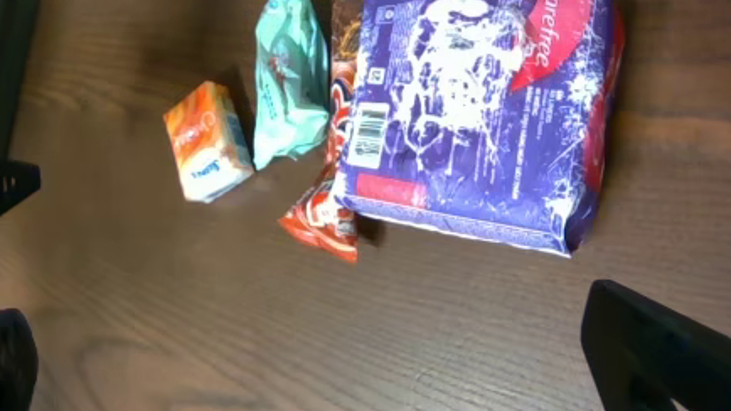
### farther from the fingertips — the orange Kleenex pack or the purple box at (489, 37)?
orange Kleenex pack

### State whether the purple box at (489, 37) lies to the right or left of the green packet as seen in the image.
right

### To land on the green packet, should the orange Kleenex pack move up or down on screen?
up

